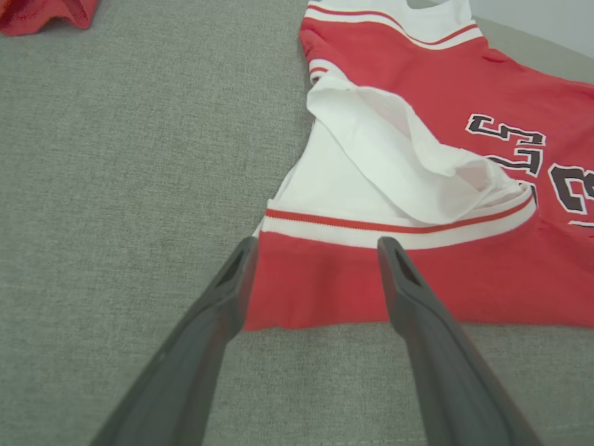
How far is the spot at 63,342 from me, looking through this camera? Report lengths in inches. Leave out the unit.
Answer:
4.9
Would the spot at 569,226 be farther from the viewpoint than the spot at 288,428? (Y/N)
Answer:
Y
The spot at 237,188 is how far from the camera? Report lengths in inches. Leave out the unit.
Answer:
6.2
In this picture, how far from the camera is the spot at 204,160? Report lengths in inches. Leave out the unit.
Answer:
6.3
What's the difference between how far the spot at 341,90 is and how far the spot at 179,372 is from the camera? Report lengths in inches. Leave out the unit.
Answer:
3.5
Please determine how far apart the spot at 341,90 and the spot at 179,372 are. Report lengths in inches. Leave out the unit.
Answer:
5.5
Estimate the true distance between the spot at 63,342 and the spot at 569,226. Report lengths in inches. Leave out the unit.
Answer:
10.8
